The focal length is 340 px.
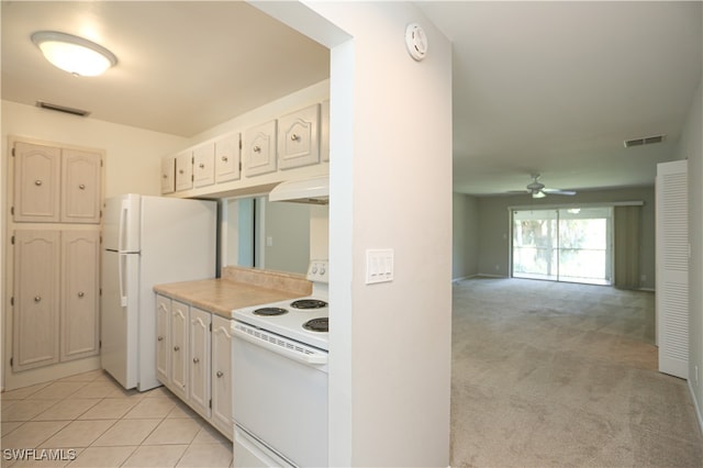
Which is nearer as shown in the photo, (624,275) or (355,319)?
(355,319)

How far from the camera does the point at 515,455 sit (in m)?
2.04

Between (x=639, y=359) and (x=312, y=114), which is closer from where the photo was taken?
(x=312, y=114)

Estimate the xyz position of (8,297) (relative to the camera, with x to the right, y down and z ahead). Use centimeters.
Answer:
(-293, 54, 286)

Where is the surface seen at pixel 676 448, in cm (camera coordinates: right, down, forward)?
(204, 135, 211)

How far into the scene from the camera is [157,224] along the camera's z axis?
2928 millimetres

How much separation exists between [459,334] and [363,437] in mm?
3521

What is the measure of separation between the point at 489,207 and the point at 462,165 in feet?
17.9

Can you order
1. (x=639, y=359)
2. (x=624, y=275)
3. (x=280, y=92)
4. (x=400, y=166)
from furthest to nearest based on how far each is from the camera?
(x=624, y=275) > (x=639, y=359) > (x=280, y=92) > (x=400, y=166)

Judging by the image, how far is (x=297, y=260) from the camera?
285 cm

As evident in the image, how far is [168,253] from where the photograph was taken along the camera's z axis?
3.01 m

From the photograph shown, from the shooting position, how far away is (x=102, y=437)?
2227mm

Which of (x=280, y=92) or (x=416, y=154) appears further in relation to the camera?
(x=280, y=92)

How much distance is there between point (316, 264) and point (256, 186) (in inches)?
32.2

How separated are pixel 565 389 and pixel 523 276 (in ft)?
24.7

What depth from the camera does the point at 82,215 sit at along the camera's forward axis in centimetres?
323

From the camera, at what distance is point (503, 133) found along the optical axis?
3527mm

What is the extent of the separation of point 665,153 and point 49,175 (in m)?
6.95

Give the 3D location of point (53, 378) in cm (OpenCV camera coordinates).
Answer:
(-273, 132, 307)

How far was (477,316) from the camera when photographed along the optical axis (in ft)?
17.8

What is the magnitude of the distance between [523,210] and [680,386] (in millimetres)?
7100

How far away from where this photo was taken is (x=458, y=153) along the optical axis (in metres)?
4.44

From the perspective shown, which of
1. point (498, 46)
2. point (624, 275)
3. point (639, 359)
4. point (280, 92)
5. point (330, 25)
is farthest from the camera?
point (624, 275)
